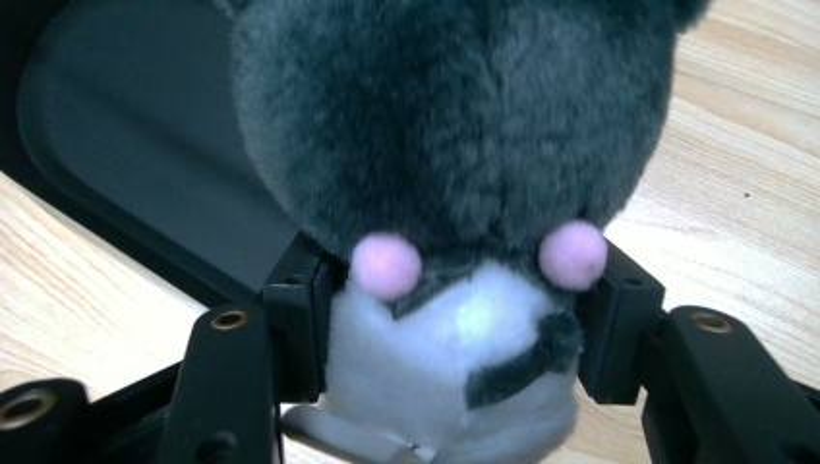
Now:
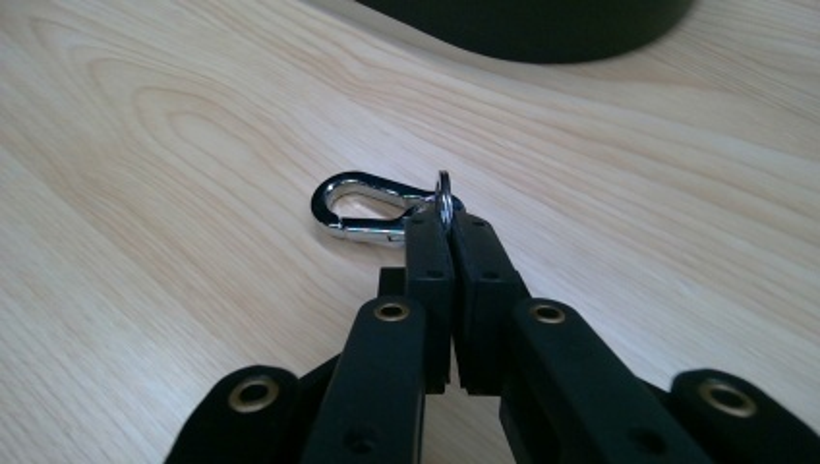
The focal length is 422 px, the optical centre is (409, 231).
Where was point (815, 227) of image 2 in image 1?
out of view
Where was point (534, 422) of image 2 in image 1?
on the gripper
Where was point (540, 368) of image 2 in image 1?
on the gripper
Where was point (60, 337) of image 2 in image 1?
out of view
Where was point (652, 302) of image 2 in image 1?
out of view
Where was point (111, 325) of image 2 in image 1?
out of view
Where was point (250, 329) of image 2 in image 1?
out of view
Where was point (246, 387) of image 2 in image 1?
on the gripper
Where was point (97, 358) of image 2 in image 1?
out of view
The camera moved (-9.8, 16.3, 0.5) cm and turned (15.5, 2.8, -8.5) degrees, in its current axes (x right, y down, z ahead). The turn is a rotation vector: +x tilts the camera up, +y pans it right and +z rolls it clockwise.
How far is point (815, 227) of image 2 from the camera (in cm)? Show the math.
Same point in image 1: out of view, so can't triangulate
Depth ≈ 12.9 cm
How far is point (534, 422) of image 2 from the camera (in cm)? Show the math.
Same point in image 1: it moves with the camera, so can't triangulate
Depth ≈ 6.5 cm
